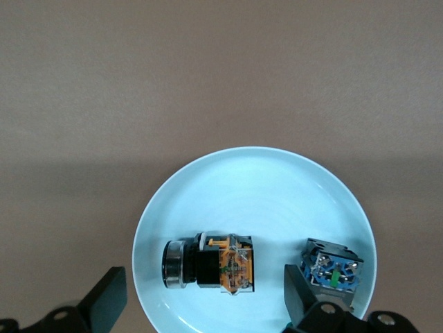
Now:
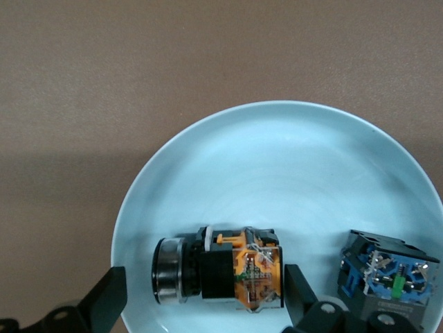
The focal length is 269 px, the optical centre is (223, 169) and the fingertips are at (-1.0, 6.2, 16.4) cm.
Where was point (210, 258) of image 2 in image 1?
[203, 255]
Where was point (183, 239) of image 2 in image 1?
[184, 242]
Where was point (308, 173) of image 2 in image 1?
[277, 195]
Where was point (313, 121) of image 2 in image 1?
[280, 160]
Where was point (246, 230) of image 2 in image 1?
[231, 236]
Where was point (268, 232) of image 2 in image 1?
[246, 238]
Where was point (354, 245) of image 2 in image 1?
[308, 249]
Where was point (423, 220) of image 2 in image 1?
[358, 231]
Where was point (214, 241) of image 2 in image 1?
[206, 243]
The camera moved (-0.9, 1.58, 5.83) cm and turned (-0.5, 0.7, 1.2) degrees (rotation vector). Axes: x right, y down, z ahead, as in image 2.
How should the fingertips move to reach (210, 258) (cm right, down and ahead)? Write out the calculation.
Match in image 1: (203, 255)
Lens distortion: small
Without the rotation = (203, 255) rotated by (0.5, -0.7, -1.2) degrees = (202, 253)
Disparity in x = 202 - 210 = -8 px, too small to triangulate
Depth by eye ≈ 13.6 cm
Right of the camera = (x - centre x) · depth / focal length = (210 - 223) · 13.6 / 269 = -0.7 cm
Down from the camera = (y - centre y) · depth / focal length = (258 - 169) · 13.6 / 269 = 4.5 cm
Offset = (right, down, depth) - fingertips = (-0.7, 4.5, 13.6) - (-1.0, 6.2, 16.4) = (0.3, -1.7, -2.8) cm
Between the fingers? no
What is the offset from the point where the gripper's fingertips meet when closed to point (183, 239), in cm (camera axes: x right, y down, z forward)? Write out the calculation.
Match in image 1: (184, 242)
Lens distortion: small
Without the rotation = (184, 242) rotated by (0.5, -0.7, -1.2) degrees = (182, 240)
Disparity in x = 182 - 183 = -1 px, too small to triangulate
Depth by eye ≈ 14.9 cm
Right of the camera = (x - centre x) · depth / focal length = (183 - 223) · 14.9 / 269 = -2.2 cm
Down from the camera = (y - centre y) · depth / focal length = (239 - 169) · 14.9 / 269 = 3.9 cm
Offset = (right, down, depth) - fingertips = (-2.2, 3.9, 14.9) - (-1.0, 6.2, 16.4) = (-1.2, -2.3, -1.5) cm
Between the fingers? no
